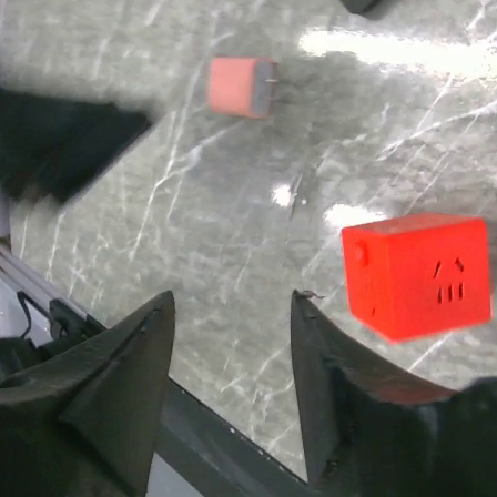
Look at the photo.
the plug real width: 52 millimetres.
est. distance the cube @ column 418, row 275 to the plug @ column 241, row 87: 187 millimetres.
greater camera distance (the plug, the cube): The plug.
